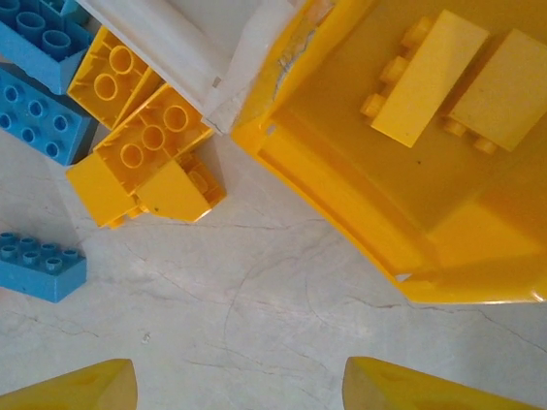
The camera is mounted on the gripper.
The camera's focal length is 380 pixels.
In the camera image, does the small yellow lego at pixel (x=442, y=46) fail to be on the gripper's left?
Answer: yes
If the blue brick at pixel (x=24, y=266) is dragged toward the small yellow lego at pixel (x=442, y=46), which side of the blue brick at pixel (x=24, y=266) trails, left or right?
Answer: left
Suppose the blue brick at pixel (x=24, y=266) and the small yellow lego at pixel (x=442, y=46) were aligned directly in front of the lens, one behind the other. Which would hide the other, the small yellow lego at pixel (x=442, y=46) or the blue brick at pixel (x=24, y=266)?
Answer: the small yellow lego
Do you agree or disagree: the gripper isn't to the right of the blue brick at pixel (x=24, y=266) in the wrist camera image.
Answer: disagree
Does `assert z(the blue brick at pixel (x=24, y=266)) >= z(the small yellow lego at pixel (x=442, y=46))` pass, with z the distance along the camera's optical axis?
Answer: yes
